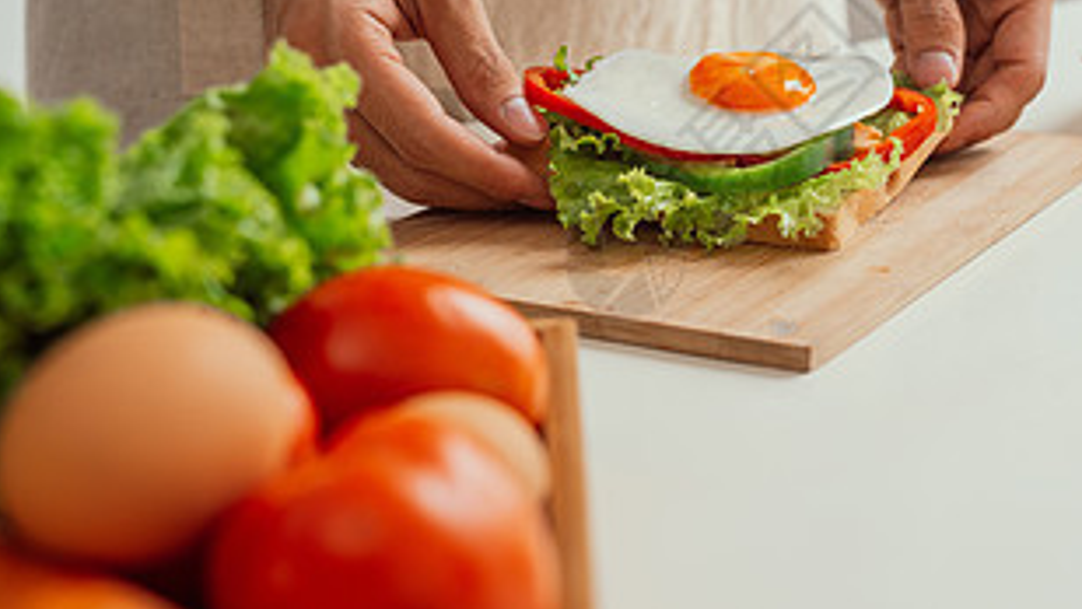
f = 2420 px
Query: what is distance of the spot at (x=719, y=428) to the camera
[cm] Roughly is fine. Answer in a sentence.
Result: The spot at (x=719, y=428) sits about 65 cm away.
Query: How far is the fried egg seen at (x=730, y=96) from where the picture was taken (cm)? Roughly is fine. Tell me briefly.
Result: Estimated at 82 cm.
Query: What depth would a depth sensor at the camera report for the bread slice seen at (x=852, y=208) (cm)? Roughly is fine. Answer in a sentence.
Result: I'd estimate 79 cm.
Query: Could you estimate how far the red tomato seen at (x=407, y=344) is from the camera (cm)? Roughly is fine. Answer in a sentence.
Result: It's roughly 52 cm from the lens.
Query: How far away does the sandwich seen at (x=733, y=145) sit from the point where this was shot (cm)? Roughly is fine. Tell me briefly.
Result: Looks like 80 cm.
